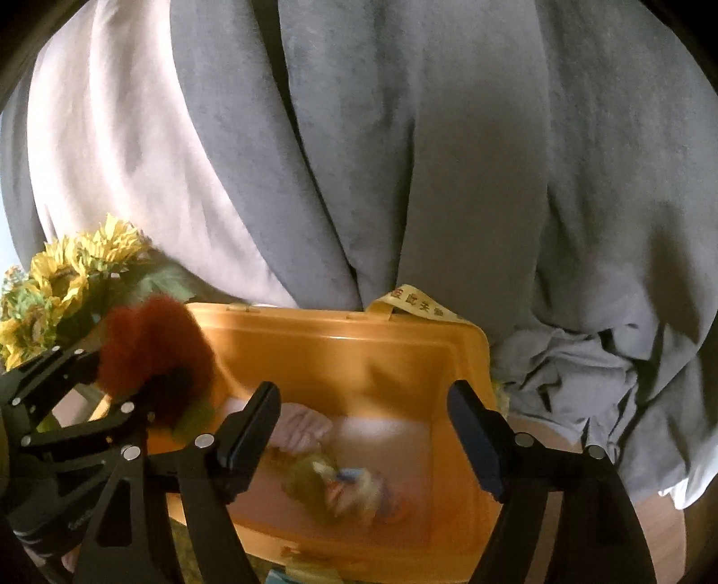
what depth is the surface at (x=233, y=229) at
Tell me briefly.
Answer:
Measured from the camera, the surface at (x=233, y=229) is 32.2 centimeters away.
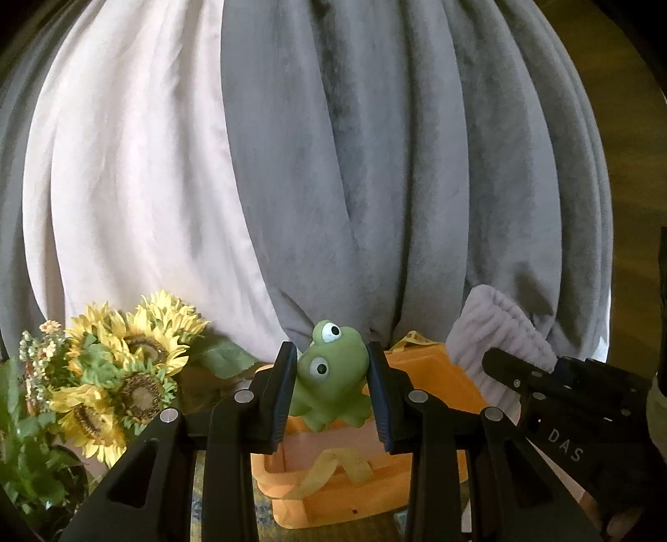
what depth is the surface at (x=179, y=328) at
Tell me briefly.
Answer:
Measured from the camera, the surface at (x=179, y=328) is 25.8 centimeters away.
